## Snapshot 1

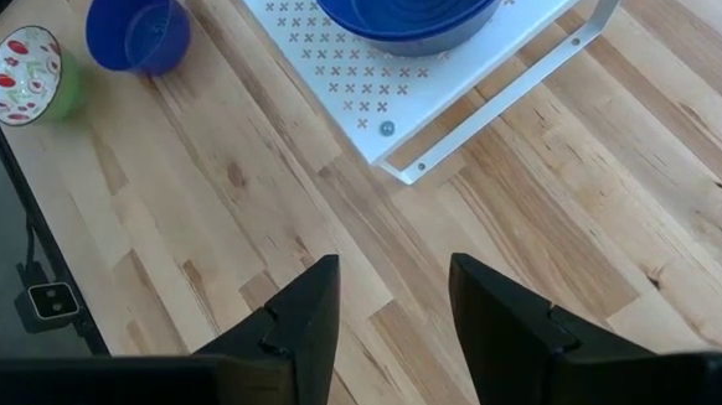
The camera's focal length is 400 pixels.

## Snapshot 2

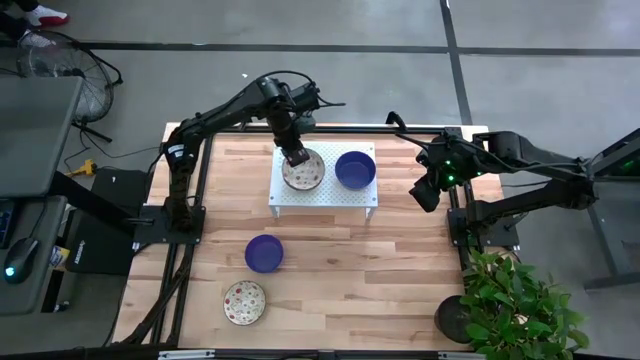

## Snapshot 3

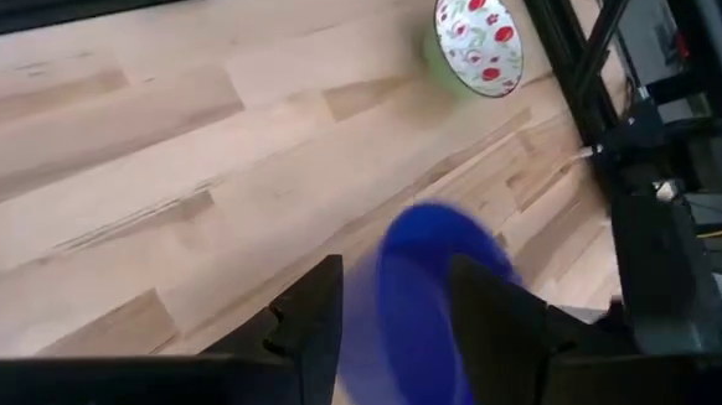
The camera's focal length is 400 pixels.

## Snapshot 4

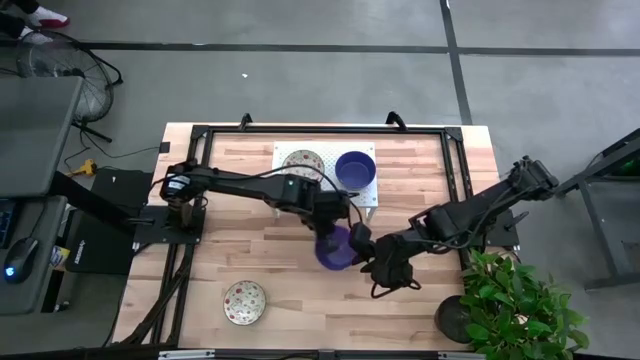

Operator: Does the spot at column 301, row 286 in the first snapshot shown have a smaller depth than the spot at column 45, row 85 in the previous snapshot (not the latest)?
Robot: Yes
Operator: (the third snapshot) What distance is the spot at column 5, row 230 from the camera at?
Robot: 23.6 centimetres
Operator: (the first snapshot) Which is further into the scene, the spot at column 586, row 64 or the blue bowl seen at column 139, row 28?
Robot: The blue bowl seen at column 139, row 28
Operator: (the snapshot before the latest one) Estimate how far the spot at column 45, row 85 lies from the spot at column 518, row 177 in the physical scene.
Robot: 45.5 centimetres
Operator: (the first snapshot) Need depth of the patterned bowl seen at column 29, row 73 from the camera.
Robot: 51.0 centimetres
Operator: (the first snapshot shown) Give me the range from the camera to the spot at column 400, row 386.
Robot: 36.4 centimetres
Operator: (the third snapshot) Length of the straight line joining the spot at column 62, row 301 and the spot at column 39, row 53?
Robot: 16.0 centimetres
